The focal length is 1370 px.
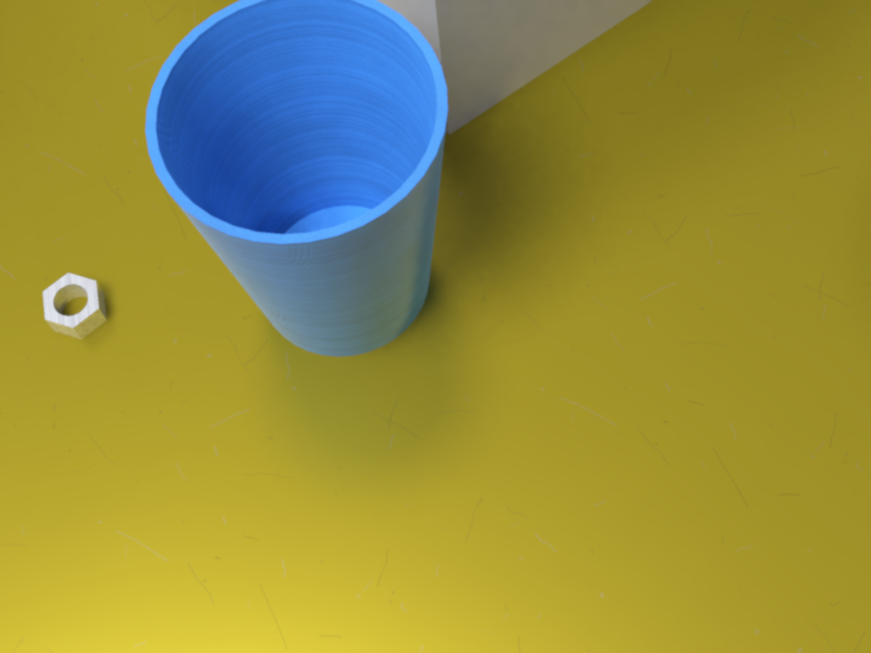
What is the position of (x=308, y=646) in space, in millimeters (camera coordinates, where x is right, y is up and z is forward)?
(-41, -102, 438)

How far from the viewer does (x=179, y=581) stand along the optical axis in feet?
1.476

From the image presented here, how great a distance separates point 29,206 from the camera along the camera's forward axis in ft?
1.686

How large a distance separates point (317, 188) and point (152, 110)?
4.00 inches

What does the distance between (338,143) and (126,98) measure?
0.110 metres

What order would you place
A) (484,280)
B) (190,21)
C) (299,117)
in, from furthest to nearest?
(190,21) → (484,280) → (299,117)

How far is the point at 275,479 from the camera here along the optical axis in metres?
0.462

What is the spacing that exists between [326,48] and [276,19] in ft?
0.064

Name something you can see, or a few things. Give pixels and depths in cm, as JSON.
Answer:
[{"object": "cup", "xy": [309, 161], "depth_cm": 47.6}]

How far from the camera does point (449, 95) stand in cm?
49.3

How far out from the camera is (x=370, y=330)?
459 millimetres

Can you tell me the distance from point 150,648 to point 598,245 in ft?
0.678

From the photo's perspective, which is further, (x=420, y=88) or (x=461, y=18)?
(x=461, y=18)

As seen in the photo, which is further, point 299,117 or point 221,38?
point 299,117

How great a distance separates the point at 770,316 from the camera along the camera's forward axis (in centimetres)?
47.5

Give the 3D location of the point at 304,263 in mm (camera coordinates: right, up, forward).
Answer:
(-37, 18, 390)

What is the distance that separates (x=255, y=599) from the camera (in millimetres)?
446

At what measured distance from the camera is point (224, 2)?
0.548 m
